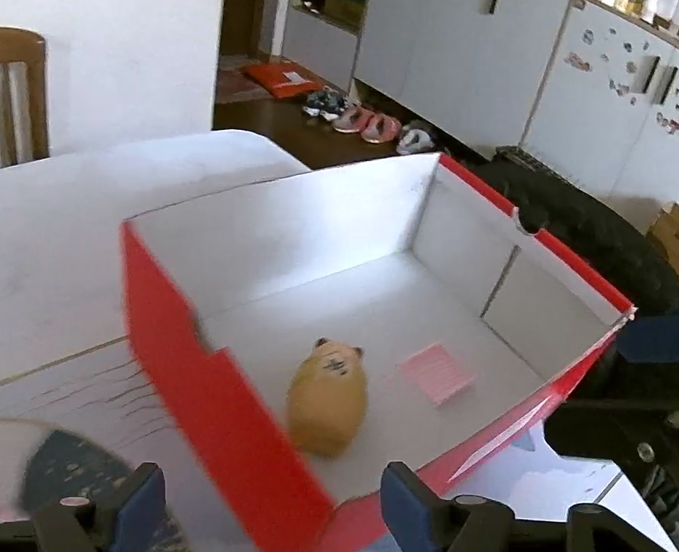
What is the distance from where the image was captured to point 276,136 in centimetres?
231.7

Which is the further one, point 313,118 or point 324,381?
point 313,118

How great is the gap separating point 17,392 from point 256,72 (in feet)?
8.936

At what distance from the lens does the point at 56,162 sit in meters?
0.521

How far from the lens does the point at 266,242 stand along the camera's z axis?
1.258 feet

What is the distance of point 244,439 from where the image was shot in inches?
9.30

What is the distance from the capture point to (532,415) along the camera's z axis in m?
0.316

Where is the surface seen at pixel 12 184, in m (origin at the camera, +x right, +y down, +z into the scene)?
(-0.326, -0.103, 0.475)

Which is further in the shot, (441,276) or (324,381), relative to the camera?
(441,276)

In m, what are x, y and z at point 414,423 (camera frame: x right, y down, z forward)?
(0.052, 0.099, 0.358)

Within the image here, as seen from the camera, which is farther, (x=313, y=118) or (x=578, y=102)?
(x=313, y=118)

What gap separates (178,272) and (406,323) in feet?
0.612

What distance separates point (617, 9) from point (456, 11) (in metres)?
0.687

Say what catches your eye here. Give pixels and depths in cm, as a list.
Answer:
- tan hamster-shaped figurine (327,405): 30.5 cm
- black bin (606,253): 59.0 cm

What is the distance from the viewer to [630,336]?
21.2 centimetres

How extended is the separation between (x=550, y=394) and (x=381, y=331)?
155 millimetres

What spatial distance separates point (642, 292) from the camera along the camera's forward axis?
54.7cm

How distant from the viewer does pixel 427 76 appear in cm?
223.4
